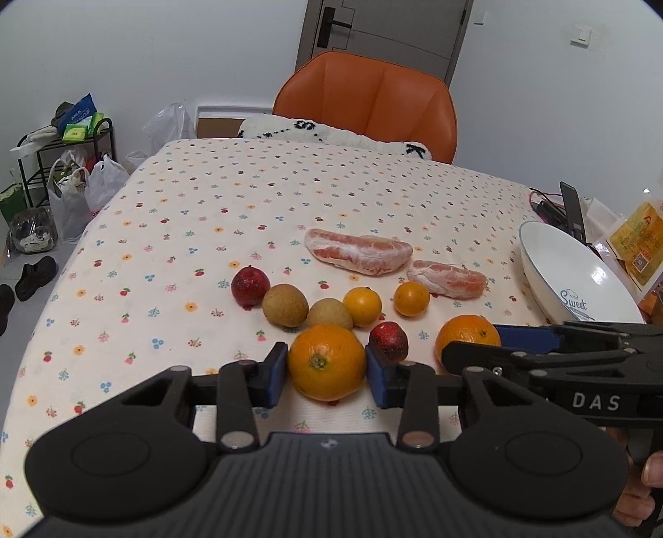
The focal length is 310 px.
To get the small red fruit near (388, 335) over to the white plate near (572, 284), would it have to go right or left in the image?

right

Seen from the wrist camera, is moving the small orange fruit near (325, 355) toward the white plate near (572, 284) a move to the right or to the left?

right

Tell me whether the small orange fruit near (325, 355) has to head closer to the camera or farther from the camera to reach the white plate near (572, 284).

farther

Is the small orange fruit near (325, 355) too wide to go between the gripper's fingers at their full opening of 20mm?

yes

